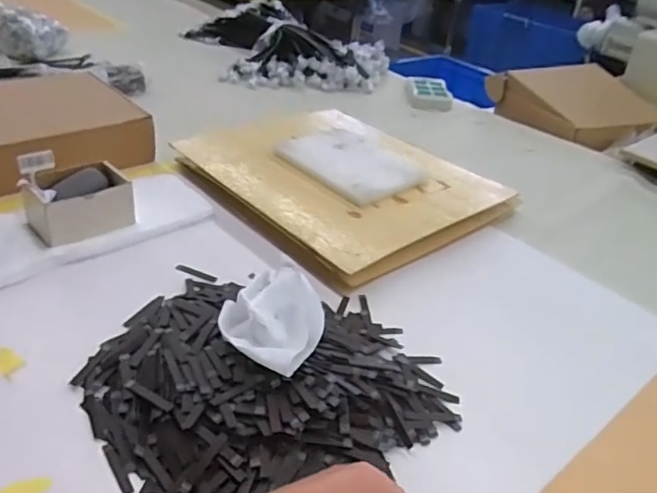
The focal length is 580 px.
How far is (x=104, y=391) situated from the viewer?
1.879 ft

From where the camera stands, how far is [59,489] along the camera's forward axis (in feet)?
2.261

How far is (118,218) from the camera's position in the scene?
31.74 inches

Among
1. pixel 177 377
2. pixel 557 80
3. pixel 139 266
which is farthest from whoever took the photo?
pixel 557 80

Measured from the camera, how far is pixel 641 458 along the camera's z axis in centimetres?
55.7

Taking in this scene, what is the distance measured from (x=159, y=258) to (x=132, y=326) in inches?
6.97

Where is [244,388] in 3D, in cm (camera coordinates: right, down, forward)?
(-8.2, 13.8, 56.9)

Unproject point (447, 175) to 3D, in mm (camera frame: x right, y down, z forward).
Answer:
(200, -119, 979)

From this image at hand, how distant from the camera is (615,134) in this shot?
4.108ft

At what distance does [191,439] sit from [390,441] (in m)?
0.186

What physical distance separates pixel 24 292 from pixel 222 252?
10.29 inches

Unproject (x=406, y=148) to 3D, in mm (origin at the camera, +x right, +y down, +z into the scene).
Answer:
(143, -178, 1059)

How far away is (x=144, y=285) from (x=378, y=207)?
0.352m

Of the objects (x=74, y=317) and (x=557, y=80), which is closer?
(x=74, y=317)

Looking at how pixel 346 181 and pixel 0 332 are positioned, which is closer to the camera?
pixel 0 332

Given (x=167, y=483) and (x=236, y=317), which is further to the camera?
(x=236, y=317)

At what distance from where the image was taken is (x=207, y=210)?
0.877 metres

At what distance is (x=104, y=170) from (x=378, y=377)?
489 mm

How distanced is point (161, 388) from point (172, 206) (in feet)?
1.212

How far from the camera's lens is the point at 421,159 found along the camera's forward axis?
3.359 feet

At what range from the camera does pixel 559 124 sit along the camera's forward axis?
1.300 m

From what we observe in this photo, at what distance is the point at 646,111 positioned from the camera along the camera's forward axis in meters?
1.514

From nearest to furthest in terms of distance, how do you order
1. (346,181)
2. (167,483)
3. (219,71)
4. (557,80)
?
(167,483) < (346,181) < (219,71) < (557,80)
